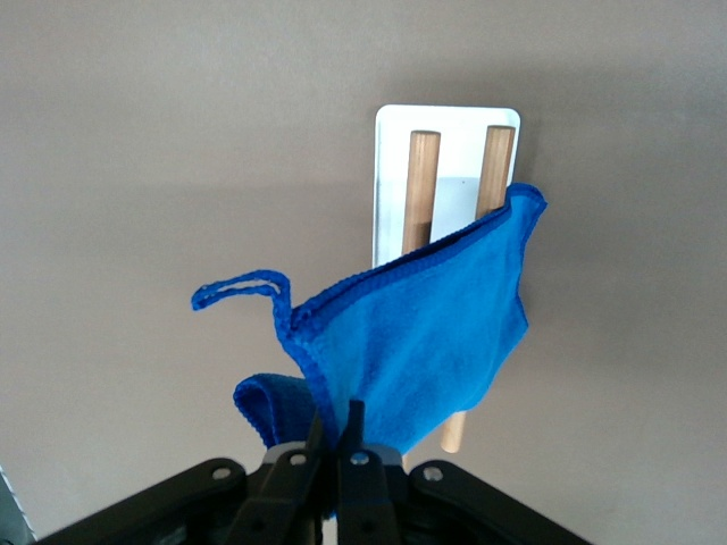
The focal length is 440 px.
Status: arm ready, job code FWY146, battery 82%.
1. please estimate depth for the spot at (702, 257)
I need it in mm. Reply in plain English.
It's about 357 millimeters away.
2. Which is at less depth: the towel at (426, 329) or the wooden bars at (418, 187)? Reply in plain English.
Should be the towel.
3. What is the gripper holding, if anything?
The gripper is holding a blue cloth.
4. how far is it the wooden bars at (418, 187) to the towel at (426, 329)
I need it in mm. Reply in plain English.
Roughly 77 millimeters in a straight line.
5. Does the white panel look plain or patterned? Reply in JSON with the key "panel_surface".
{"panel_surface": "plain"}
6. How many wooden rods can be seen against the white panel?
Two wooden rods can be seen against the white panel.
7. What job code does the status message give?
FWY146
